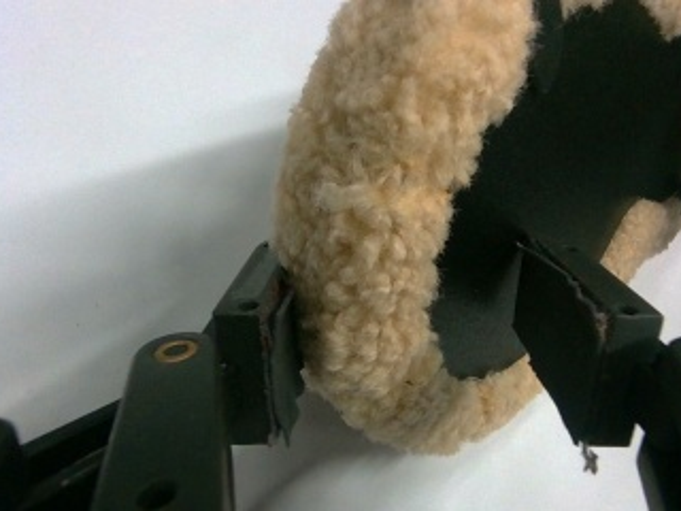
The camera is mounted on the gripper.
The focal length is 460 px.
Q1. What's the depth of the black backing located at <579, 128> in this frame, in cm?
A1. 10 cm

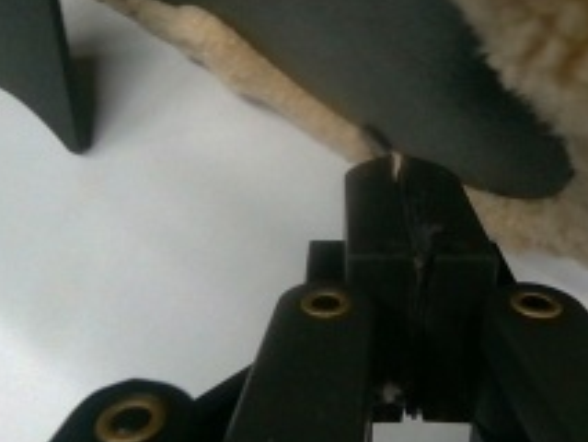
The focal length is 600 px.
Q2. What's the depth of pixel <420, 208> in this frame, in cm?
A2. 9 cm

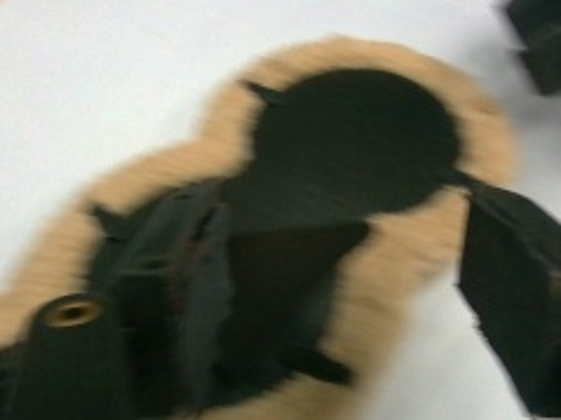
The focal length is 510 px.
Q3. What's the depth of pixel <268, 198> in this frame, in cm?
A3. 19 cm

